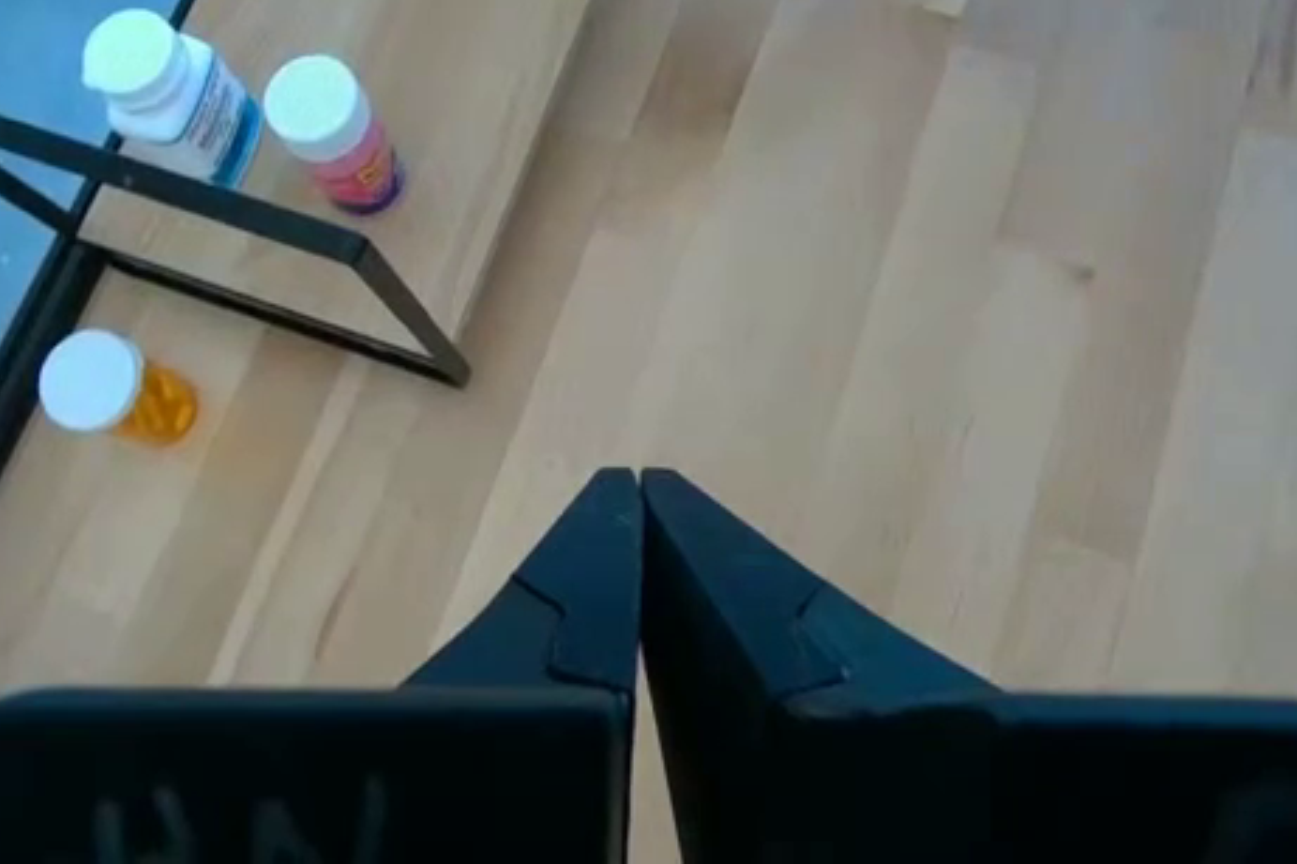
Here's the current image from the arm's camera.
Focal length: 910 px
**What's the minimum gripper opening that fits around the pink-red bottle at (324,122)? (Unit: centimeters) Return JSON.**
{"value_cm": 3.4}

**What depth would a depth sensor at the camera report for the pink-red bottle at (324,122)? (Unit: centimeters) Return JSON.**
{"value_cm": 35.3}

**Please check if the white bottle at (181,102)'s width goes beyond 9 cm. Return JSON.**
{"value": false}

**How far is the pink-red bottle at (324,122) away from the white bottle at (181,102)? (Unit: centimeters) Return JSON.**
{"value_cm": 7.1}

